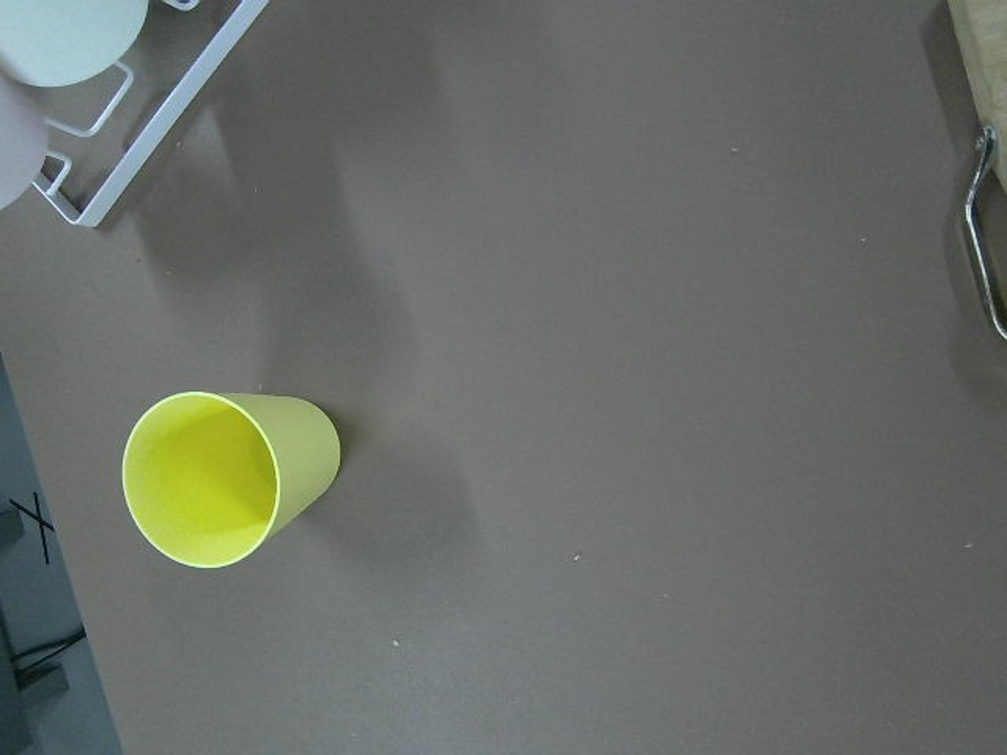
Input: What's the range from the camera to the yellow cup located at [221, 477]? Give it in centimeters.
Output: around 37.3 centimeters
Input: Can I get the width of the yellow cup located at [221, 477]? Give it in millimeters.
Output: around 96 millimeters
